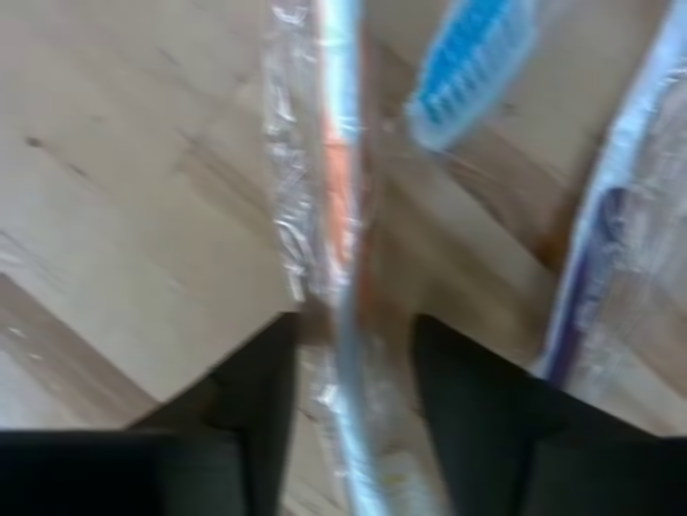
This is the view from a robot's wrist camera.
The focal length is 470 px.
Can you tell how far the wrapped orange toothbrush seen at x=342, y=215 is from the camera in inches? 3.7
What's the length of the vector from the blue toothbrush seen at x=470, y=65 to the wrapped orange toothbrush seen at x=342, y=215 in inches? 1.5
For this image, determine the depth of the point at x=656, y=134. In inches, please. 3.7
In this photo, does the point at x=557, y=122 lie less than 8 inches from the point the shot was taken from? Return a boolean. true
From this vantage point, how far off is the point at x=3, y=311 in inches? 4.2
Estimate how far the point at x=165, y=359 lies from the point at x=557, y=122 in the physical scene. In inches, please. 4.0
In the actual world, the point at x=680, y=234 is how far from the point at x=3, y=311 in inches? 6.0
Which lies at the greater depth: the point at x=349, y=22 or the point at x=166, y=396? point at x=166, y=396
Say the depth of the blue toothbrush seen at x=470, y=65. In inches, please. 3.7
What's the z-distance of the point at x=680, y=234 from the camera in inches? 3.8
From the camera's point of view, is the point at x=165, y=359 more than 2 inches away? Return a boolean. true
